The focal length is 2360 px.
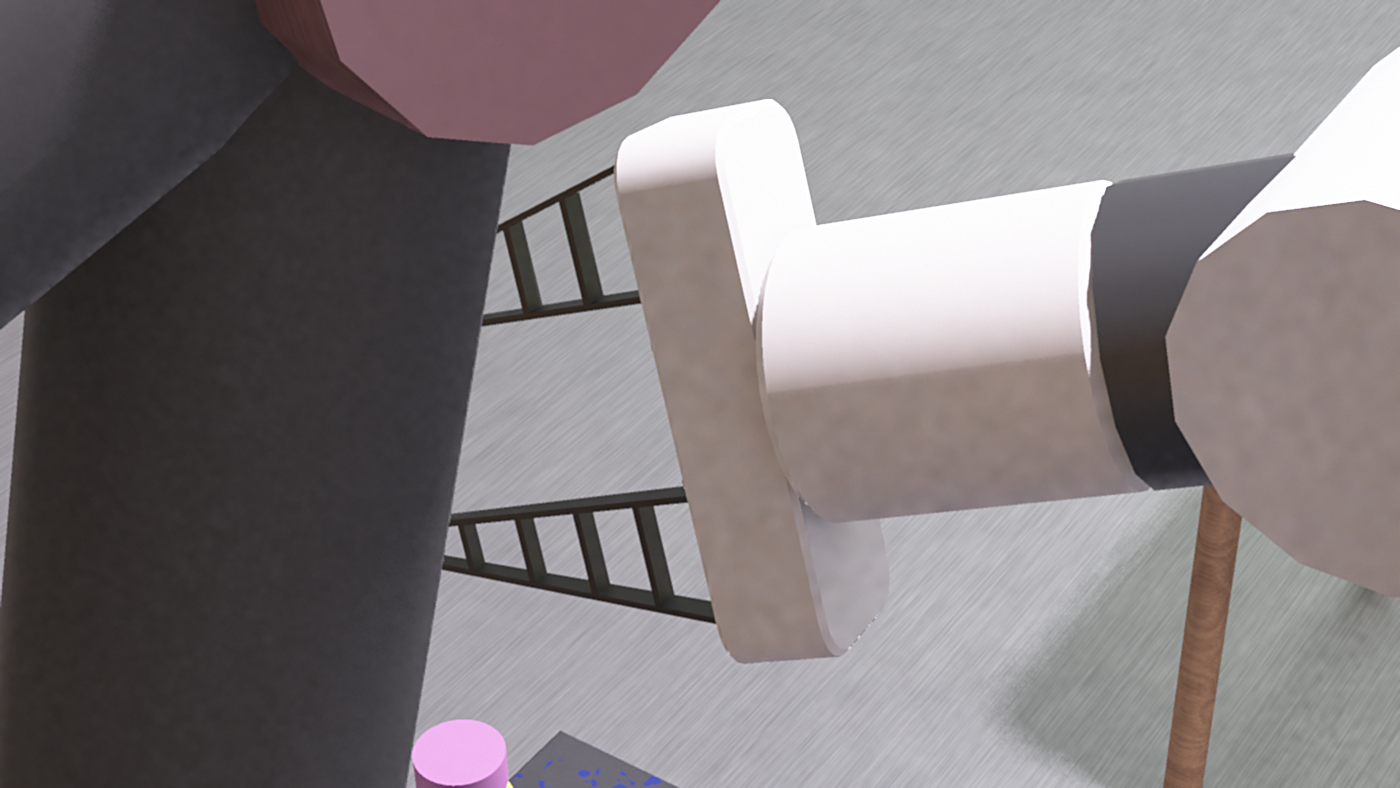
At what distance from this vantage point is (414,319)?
0.352m

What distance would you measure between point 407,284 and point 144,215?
0.039 meters

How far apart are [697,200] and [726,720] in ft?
4.423

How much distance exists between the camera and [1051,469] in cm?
51.5

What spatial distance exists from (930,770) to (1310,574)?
404 mm

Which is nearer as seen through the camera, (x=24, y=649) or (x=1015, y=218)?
(x=24, y=649)

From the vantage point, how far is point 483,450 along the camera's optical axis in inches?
84.27

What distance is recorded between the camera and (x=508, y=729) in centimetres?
184.3

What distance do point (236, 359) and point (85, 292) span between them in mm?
26

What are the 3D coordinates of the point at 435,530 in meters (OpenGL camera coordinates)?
(-0.043, -0.022, -0.380)

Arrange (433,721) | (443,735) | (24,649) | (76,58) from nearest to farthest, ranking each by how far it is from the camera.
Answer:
(76,58) < (24,649) < (443,735) < (433,721)

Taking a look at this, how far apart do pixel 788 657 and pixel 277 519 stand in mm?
228

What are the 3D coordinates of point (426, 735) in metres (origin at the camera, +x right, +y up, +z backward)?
(-0.089, -0.111, -0.767)

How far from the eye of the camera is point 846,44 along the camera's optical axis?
277.9cm

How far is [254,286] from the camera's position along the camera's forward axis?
1.110ft

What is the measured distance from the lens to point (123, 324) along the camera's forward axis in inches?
13.53

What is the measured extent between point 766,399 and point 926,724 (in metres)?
1.345

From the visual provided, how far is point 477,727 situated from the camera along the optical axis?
0.769 m

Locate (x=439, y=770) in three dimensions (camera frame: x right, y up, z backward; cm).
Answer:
(-8.3, -12.0, -75.3)

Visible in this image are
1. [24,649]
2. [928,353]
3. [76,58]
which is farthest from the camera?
[928,353]

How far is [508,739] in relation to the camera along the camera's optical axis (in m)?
1.834

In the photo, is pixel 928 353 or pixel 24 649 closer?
pixel 24 649

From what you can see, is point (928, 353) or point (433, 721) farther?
point (433, 721)
